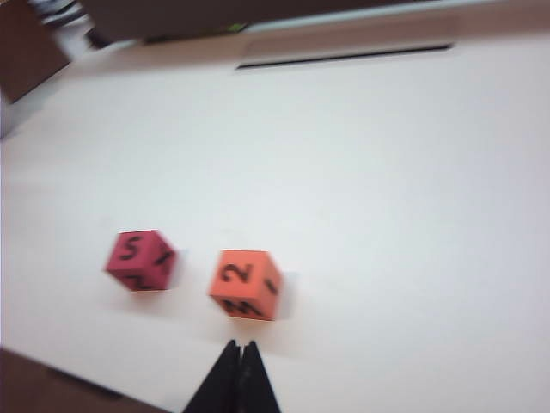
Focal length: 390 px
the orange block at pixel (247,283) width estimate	2.8 in.
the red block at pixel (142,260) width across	2.7 in.
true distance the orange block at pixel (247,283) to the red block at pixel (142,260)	5.1 in.
